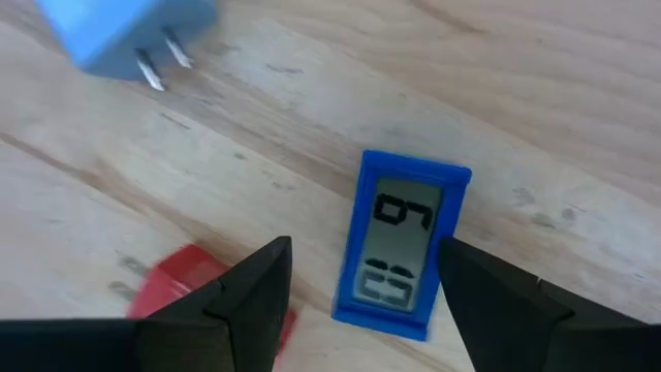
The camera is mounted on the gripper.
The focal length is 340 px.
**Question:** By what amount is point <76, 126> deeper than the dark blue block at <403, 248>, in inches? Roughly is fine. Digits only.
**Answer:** 1

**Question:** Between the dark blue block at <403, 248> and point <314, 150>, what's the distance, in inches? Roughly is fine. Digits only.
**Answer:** 2

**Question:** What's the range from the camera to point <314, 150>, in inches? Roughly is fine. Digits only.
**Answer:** 5

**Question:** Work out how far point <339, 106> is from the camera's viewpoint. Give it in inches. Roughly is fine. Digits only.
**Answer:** 5

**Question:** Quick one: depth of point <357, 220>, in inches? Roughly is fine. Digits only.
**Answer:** 4

